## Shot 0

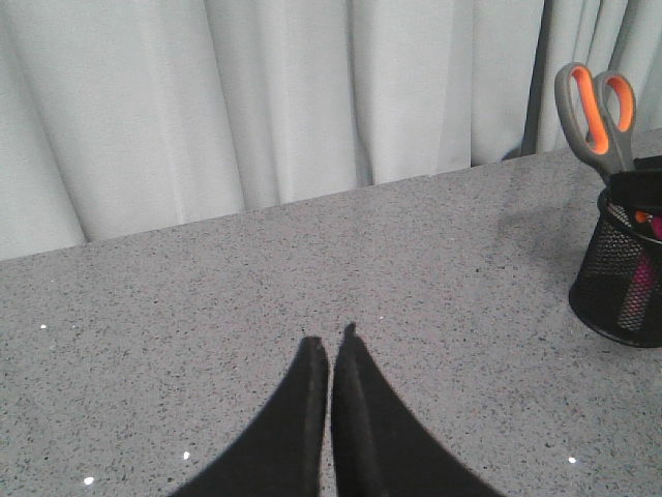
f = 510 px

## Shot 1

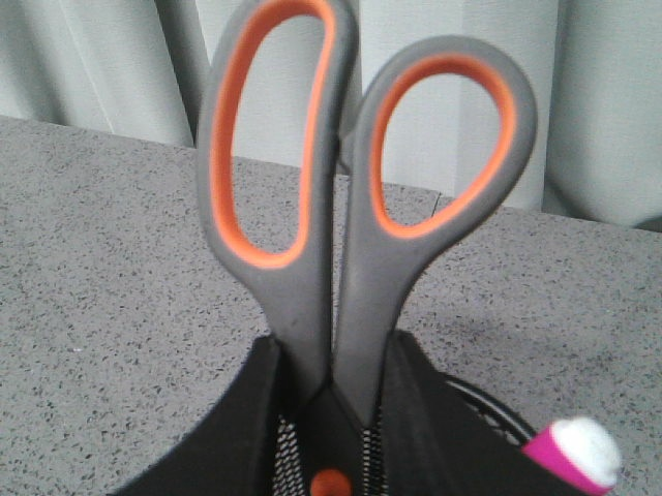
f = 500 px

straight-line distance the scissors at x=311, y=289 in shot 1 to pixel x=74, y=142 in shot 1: 413 mm.
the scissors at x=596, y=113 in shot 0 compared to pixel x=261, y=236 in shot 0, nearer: The scissors at x=596, y=113 in shot 0.
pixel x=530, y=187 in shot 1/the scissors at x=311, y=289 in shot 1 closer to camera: The scissors at x=311, y=289 in shot 1.
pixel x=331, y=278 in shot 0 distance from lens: 456 mm.
